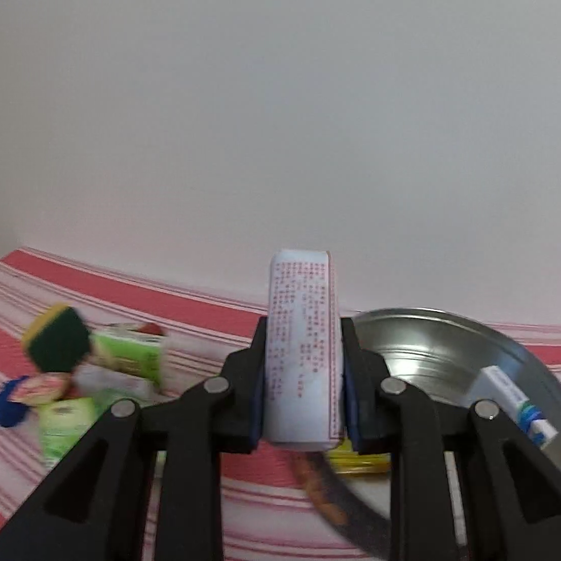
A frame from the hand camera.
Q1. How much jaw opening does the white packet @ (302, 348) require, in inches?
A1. 0.9 in

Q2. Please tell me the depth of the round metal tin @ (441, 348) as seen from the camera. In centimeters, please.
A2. 31.9 cm

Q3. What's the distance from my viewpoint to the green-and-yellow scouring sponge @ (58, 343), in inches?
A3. 7.8 in

